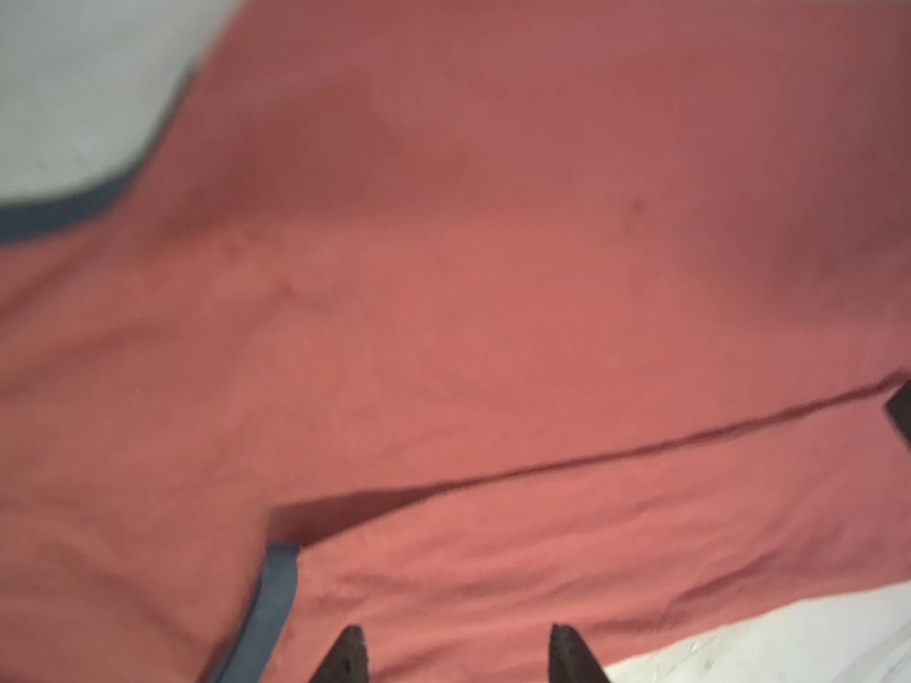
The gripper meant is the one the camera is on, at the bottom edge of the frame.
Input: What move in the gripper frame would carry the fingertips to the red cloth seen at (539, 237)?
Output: right: 1.6 in; up: 1.8 in; forward: 7.7 in
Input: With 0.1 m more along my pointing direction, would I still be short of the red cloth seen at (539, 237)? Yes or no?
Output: yes
